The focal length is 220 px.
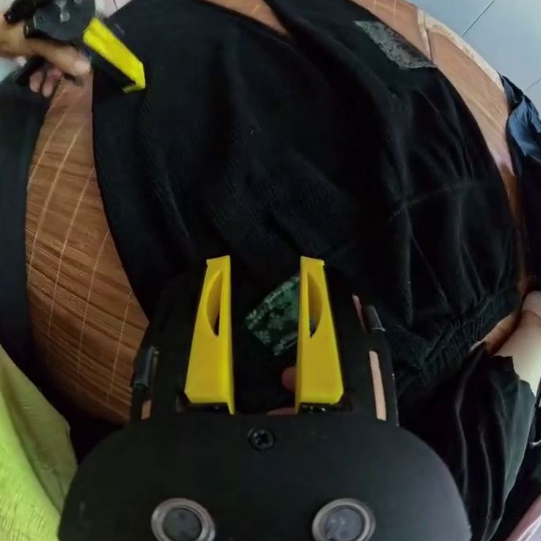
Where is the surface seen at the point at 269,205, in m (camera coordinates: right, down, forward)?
(-0.001, -0.070, 0.236)

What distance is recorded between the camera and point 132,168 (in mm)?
223

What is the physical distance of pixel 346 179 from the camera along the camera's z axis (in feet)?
0.78

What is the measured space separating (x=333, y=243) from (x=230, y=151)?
6.18 inches

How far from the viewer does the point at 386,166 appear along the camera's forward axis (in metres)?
0.22

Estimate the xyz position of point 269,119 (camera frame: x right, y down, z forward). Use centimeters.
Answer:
(-0.1, -18.4, 23.6)

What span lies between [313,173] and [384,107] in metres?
0.13

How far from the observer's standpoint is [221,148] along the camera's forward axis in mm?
231

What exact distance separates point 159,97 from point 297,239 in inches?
10.65

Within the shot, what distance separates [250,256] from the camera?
0.752 ft

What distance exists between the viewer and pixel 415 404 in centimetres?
21.5

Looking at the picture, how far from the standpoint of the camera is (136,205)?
22.2 cm

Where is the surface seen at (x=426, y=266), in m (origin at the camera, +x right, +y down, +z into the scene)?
(0.185, -0.004, 0.227)

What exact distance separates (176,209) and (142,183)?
0.189 feet

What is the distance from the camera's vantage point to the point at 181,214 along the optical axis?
229 millimetres

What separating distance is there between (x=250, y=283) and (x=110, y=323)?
17.9 centimetres

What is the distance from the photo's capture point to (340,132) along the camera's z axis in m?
0.24

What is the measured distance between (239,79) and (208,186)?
168 mm
